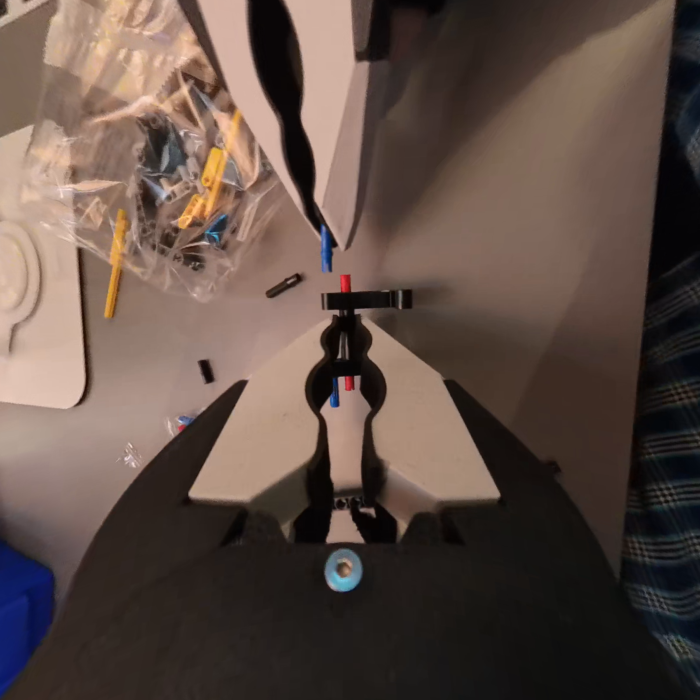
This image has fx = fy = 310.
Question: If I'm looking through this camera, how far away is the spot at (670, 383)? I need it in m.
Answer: Looks like 0.141 meters.

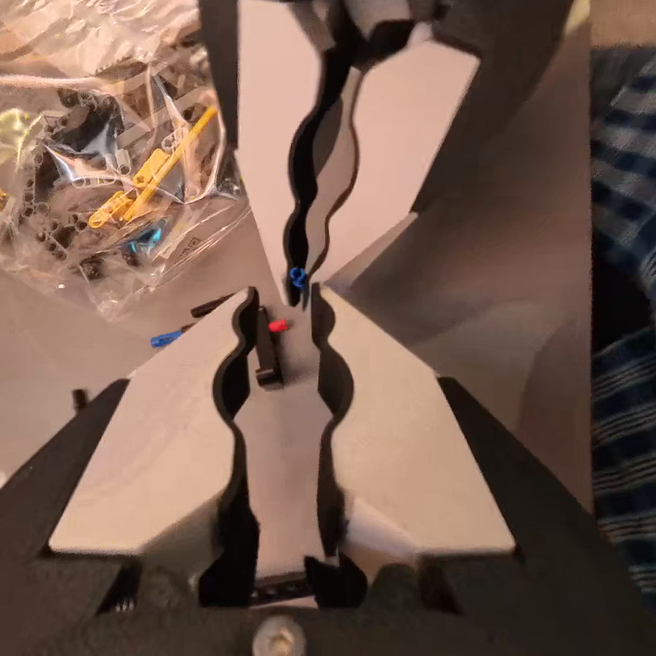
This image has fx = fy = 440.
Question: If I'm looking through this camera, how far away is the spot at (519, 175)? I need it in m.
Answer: Looks like 0.219 meters.

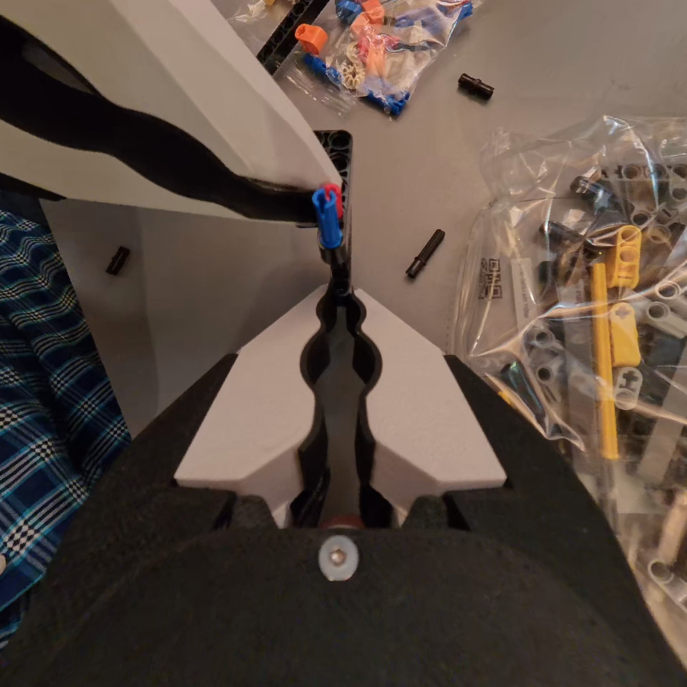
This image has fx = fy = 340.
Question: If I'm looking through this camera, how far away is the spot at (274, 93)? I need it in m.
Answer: Looks like 0.068 meters.

